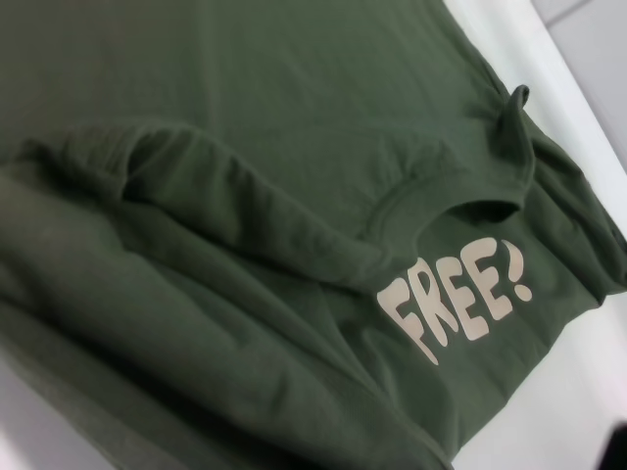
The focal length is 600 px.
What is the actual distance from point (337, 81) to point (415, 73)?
0.110 meters

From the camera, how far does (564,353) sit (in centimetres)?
45.0

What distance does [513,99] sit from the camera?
0.545 meters

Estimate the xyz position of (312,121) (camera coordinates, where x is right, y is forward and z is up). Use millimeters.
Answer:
(3, 338, 66)

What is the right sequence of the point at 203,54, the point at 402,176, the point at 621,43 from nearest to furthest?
the point at 203,54
the point at 402,176
the point at 621,43

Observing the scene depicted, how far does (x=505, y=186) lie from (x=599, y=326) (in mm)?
157

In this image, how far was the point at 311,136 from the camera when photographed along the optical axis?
330 mm

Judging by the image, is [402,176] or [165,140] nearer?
[165,140]

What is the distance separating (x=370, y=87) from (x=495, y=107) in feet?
0.598

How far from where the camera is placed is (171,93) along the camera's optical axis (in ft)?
0.880

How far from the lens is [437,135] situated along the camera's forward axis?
435 millimetres

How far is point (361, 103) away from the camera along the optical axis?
0.386 m

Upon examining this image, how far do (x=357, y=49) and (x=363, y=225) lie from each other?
0.147 meters

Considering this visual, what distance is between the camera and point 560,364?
1.434 feet

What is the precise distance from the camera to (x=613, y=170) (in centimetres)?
77.9

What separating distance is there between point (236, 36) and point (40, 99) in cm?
13.0

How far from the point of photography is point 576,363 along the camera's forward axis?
458mm

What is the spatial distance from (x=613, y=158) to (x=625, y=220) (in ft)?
0.407

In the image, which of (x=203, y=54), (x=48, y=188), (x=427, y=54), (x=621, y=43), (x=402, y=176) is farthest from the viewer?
(x=621, y=43)

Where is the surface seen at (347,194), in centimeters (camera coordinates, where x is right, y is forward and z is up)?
(2.3, 33.3, 2.5)

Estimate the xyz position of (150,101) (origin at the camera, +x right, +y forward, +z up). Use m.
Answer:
(-0.067, 0.257, 0.059)

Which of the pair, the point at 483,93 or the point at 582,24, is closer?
the point at 483,93

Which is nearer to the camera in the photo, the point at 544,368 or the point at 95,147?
the point at 95,147
